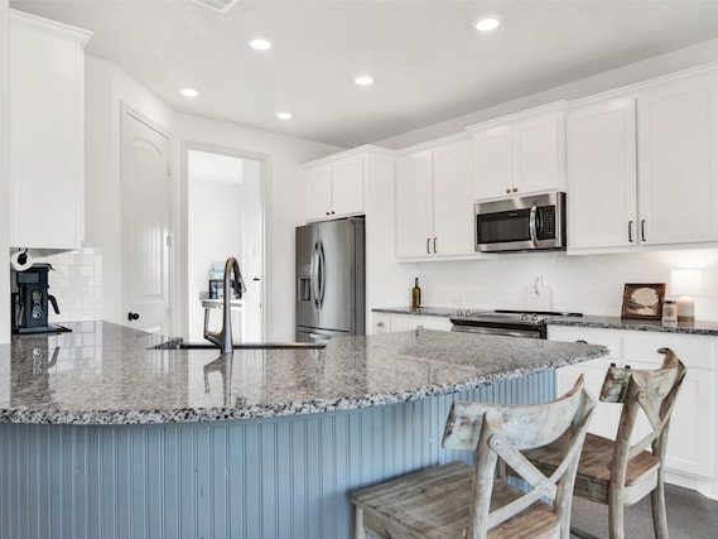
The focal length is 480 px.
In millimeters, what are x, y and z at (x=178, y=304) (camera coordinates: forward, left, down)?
(4231, 1587, 310)

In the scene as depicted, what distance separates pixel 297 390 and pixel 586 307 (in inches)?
121

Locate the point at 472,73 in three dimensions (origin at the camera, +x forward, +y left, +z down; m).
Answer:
(3.46, -0.83, -1.42)

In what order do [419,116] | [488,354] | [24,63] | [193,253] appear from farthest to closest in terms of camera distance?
[193,253], [419,116], [24,63], [488,354]

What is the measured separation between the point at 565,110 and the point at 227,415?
10.8ft

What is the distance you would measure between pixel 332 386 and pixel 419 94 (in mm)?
3282

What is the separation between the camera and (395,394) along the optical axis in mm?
1055

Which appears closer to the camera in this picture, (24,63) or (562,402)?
(562,402)

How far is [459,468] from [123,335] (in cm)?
170

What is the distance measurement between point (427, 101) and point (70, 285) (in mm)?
3013

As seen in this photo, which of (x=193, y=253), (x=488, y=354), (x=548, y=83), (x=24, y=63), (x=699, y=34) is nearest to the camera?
(x=488, y=354)

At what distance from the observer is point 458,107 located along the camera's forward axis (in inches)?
165

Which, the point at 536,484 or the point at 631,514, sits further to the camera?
the point at 631,514

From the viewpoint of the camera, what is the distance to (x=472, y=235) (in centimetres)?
400

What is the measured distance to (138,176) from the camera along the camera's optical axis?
12.0 feet

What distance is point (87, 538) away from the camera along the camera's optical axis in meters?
1.12

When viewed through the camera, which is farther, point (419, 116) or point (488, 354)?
point (419, 116)

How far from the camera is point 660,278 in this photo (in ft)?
10.3

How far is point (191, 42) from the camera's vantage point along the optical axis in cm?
300

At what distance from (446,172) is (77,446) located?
364cm

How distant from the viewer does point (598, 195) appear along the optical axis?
125 inches

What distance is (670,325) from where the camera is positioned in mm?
2766

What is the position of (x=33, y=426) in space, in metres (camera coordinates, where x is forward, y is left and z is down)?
(1.17, 0.79, 0.38)
